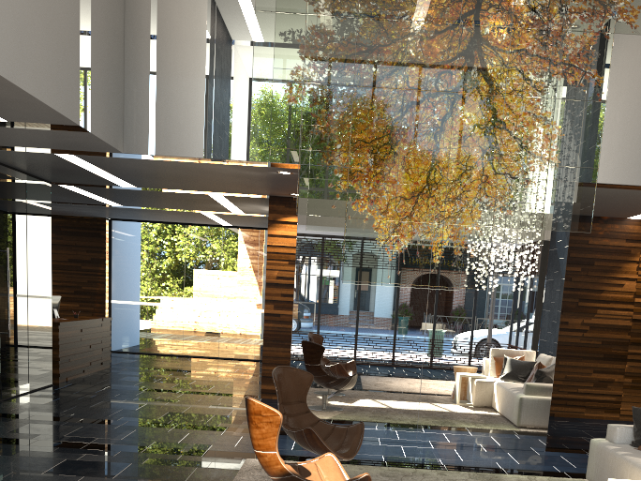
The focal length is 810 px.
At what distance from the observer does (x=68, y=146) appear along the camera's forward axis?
8572 millimetres

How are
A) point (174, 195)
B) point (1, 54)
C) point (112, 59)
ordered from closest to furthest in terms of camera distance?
1. point (1, 54)
2. point (112, 59)
3. point (174, 195)

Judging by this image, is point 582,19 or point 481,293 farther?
point 481,293

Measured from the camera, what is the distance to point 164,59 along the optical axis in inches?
347

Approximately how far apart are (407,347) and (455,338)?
52 cm

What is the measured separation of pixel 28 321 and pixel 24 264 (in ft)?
2.37

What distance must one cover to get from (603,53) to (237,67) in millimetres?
3475

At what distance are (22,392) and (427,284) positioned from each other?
583cm

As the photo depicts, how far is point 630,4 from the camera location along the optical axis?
25.5 ft

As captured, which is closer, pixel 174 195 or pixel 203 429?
pixel 203 429

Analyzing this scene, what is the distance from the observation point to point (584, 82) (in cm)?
773

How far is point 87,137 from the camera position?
7952 millimetres

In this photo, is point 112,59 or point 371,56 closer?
point 371,56

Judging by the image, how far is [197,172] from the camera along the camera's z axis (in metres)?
9.77

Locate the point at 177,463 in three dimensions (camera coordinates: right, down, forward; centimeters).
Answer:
(-125, 190, 682)

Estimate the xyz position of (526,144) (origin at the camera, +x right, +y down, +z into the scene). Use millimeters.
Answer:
(1857, -827, 7714)

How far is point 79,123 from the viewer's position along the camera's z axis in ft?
24.2

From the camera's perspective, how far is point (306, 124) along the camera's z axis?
7.79 meters

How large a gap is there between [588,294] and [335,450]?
6351 mm

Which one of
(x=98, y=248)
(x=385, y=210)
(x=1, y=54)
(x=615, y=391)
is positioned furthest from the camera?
(x=98, y=248)

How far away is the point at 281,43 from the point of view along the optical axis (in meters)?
7.84

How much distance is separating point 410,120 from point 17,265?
5.54m

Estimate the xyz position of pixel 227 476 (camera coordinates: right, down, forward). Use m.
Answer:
(-0.77, 1.90, 6.42)
